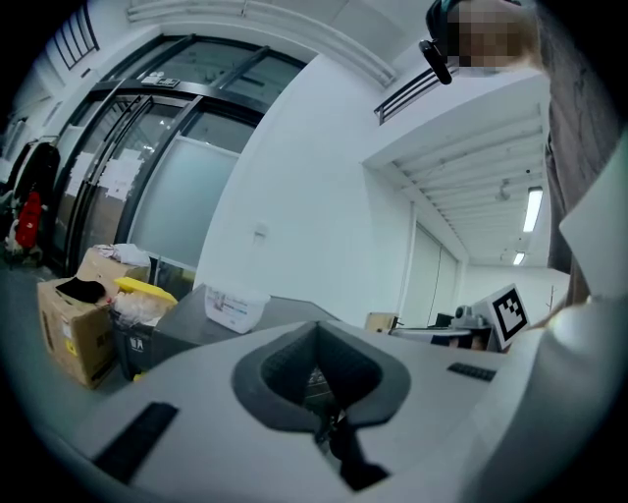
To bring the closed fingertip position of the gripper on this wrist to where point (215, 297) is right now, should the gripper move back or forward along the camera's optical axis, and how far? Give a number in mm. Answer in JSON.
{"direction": "forward", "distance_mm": 196}

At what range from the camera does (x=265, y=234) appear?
1101mm

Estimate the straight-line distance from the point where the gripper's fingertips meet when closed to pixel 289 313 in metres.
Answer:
0.487

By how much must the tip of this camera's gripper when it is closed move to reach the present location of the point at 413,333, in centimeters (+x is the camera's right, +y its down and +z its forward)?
(11.5, 5.0, 3.8)

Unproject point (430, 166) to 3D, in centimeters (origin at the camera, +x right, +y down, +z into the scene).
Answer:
(153.7, -110.9, 151.0)

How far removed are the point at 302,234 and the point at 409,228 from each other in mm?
1731

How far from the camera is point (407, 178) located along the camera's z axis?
185.7 cm

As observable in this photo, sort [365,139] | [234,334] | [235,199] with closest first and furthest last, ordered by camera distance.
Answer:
1. [234,334]
2. [235,199]
3. [365,139]

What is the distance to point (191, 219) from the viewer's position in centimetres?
112.9

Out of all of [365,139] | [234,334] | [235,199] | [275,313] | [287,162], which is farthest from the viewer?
[365,139]

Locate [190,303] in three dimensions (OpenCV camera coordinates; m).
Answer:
(-0.359, 0.155, 0.343)

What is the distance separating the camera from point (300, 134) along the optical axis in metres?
1.223

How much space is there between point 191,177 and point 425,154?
2.617m

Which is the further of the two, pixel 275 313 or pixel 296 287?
pixel 296 287

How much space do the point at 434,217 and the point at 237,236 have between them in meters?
3.197

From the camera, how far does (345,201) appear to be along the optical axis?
1433 mm

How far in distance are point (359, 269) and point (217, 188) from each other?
165.5 centimetres

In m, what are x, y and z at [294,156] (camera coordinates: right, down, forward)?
(-0.177, -0.843, 1.200)

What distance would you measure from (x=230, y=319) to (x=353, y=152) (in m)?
1.890

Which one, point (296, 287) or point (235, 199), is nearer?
point (235, 199)

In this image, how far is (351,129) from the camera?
4.971ft

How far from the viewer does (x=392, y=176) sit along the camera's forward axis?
5.723 ft

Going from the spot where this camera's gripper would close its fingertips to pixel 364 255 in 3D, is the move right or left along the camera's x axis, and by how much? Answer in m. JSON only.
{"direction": "right", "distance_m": 0.529}

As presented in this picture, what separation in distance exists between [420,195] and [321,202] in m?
1.896

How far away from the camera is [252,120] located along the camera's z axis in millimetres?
1353

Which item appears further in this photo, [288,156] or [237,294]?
[288,156]

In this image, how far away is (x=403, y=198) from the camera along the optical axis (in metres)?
1.949
